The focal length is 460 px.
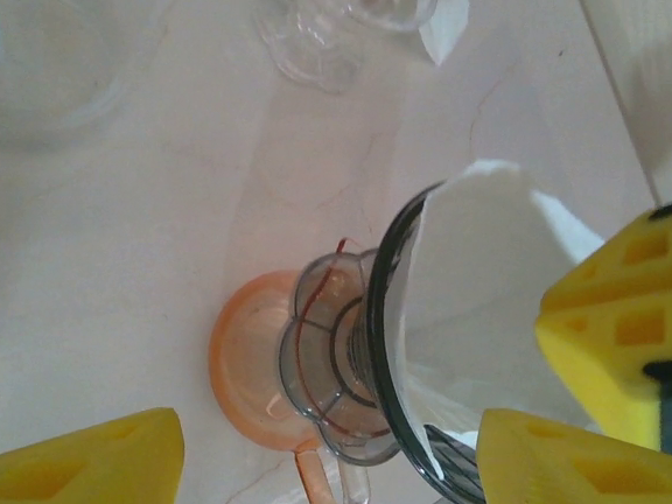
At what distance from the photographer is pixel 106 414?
0.224m

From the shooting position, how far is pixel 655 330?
0.101 metres

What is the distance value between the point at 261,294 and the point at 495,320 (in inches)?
5.99

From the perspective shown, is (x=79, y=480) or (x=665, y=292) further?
(x=665, y=292)

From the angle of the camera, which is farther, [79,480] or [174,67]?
[174,67]

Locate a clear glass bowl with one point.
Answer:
[19, 53]

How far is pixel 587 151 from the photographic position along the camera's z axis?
1.724 feet

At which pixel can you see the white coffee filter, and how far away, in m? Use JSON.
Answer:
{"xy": [475, 296], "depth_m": 0.170}

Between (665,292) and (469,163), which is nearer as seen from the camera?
(665,292)

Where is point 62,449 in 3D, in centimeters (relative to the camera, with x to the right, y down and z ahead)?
(-4.4, 3.2, 7.1)

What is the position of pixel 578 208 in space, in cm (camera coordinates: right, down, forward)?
(25.5, -4.6, 48.8)

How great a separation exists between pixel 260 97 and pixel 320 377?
20.9cm

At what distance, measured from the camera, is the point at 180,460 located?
9.2cm

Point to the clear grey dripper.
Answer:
[352,366]

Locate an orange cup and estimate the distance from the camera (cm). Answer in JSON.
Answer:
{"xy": [247, 366], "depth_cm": 26.5}

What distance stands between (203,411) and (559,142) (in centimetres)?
45.1

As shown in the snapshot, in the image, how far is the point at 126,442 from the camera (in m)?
0.073

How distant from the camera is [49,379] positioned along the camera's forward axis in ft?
0.707

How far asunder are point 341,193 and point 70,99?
0.582 ft

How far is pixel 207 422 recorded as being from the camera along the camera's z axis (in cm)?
24.8

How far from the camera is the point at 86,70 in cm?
26.0
